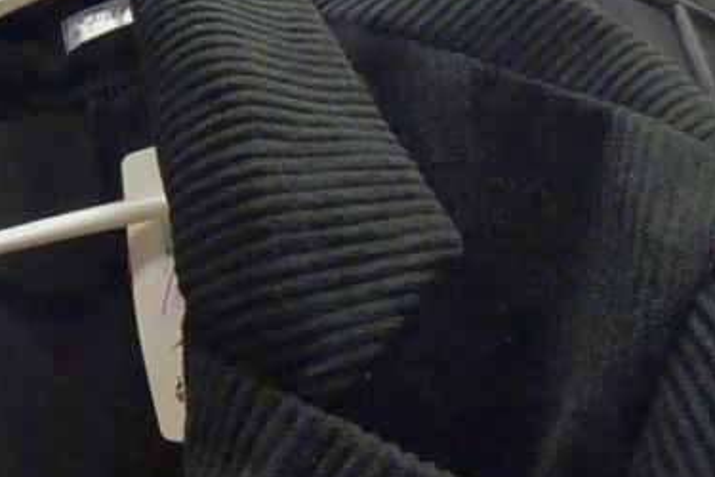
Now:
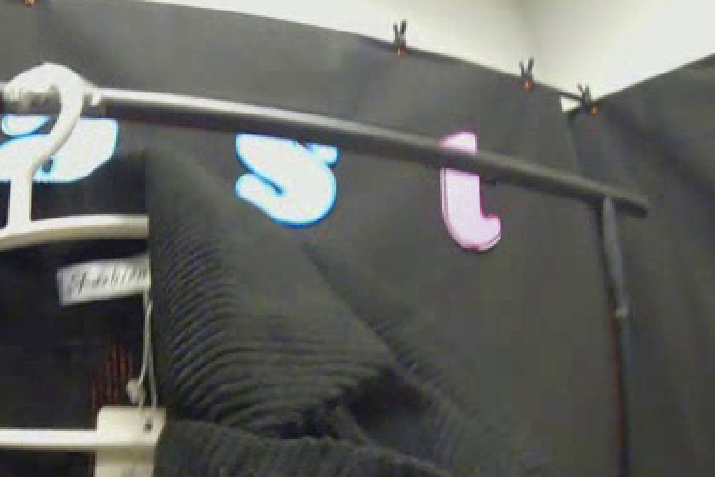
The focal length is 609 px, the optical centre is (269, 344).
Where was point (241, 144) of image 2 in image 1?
hidden
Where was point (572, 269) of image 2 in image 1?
hidden
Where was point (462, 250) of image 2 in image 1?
hidden
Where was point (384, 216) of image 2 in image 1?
hidden
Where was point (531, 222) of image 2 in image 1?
hidden
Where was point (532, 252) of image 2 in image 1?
hidden
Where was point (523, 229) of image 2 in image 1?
hidden
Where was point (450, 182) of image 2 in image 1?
hidden
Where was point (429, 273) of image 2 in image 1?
hidden
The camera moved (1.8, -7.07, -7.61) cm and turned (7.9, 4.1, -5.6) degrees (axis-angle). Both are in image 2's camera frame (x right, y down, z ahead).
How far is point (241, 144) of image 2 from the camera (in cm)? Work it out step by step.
Match in image 1: hidden, so can't triangulate
Depth: about 112.6 cm
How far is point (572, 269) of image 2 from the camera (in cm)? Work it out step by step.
Match in image 1: hidden, so can't triangulate
Depth: about 143.8 cm
